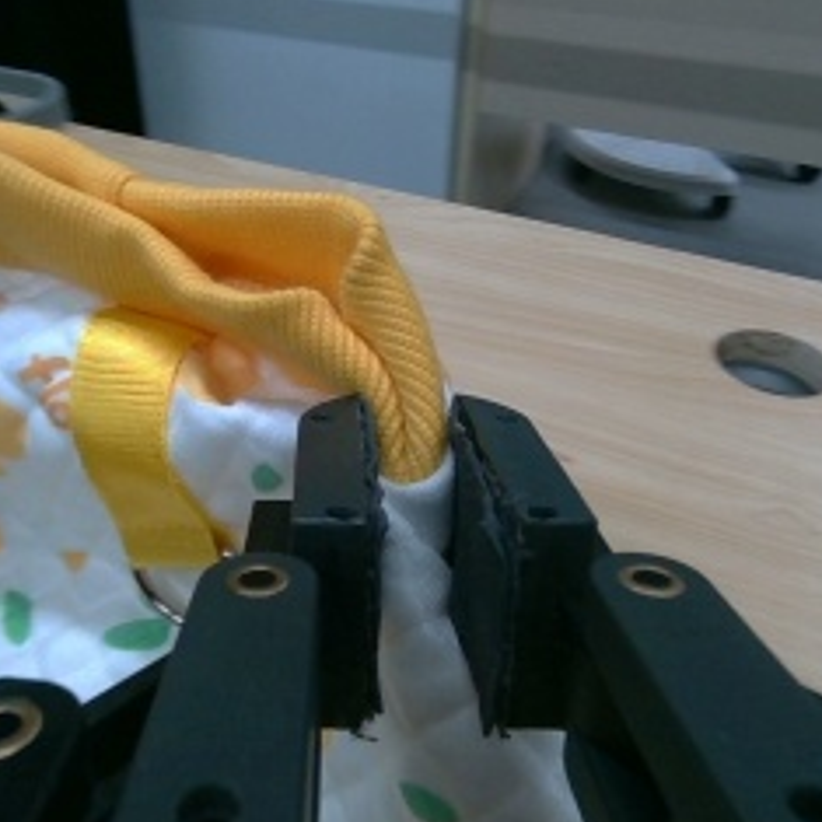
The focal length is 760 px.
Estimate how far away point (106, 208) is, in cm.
10.4
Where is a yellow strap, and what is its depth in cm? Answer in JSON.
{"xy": [134, 344], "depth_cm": 10.2}
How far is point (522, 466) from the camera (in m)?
0.085
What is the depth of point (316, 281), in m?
0.106
